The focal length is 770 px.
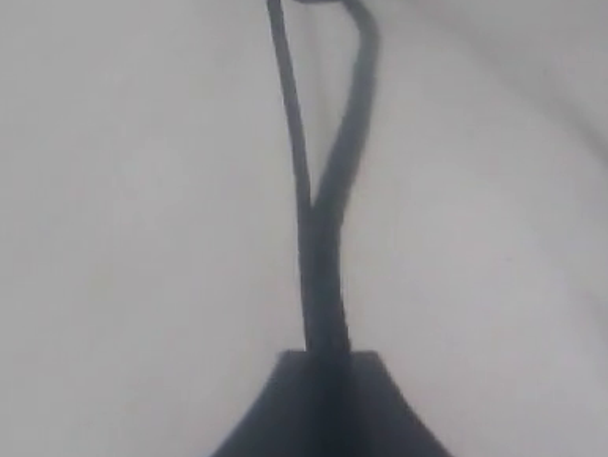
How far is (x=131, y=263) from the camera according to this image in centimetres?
40.6

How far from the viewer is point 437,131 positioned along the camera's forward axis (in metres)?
0.320

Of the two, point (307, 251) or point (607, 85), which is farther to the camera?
point (307, 251)

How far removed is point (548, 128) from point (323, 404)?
22.3 centimetres

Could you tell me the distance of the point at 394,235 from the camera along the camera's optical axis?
0.330 m

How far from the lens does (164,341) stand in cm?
39.4

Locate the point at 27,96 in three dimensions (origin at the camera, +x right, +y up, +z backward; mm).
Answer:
(-157, 75, -450)

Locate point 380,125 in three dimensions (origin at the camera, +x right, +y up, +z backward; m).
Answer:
(0.033, 0.045, -0.335)

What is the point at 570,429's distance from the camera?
0.291m

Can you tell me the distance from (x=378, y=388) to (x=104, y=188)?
0.339 metres

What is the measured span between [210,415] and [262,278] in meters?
0.072

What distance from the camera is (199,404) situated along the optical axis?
0.381 metres

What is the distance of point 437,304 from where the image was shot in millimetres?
320

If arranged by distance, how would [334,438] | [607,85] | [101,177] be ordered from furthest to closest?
1. [101,177]
2. [607,85]
3. [334,438]

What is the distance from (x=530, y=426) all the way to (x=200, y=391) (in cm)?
16.0

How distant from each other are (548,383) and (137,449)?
0.212m

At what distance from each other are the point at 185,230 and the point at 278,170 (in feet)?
0.200

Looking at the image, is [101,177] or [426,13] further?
[101,177]

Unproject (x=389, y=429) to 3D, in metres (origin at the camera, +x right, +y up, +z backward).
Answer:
(0.010, -0.023, -0.090)

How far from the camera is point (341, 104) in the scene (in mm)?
346

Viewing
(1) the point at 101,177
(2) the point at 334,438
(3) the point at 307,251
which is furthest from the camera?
(1) the point at 101,177

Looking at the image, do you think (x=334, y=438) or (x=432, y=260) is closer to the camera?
(x=334, y=438)

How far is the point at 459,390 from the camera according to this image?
0.314 meters
